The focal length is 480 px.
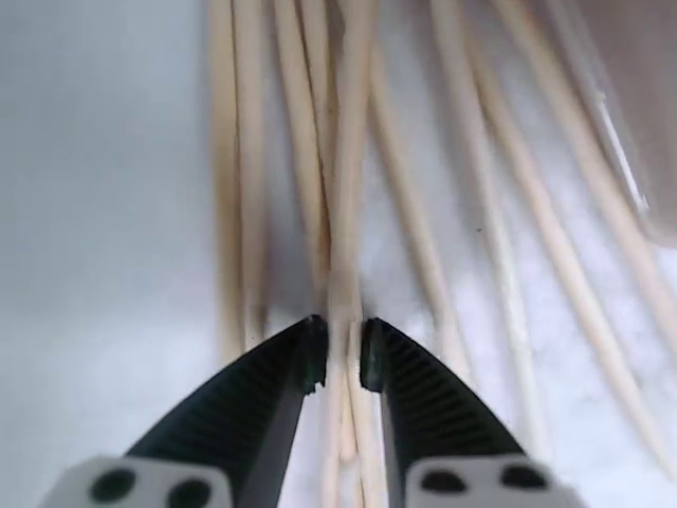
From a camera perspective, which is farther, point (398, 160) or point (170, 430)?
point (398, 160)

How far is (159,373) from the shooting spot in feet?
0.494

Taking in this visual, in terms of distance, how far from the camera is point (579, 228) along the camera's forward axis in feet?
0.486

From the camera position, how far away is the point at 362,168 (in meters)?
0.141

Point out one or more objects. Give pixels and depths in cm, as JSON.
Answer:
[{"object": "loose chopsticks", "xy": [349, 159], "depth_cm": 13.7}]

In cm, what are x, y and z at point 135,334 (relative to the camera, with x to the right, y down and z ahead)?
(-6.0, 2.7, 14.7)

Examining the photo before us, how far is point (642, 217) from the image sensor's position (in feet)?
0.473

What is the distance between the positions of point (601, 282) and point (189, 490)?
0.134m

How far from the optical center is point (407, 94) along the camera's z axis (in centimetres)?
13.7

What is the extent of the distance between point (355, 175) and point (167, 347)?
0.078 m

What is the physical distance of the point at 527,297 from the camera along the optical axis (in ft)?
0.507

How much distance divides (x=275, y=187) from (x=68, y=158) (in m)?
0.056

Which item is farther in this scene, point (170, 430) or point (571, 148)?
point (571, 148)

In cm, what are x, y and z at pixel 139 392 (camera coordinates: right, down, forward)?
(-6.1, 4.6, 15.2)

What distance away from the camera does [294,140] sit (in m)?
0.137

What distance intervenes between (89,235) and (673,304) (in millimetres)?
176

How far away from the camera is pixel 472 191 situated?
0.475 feet
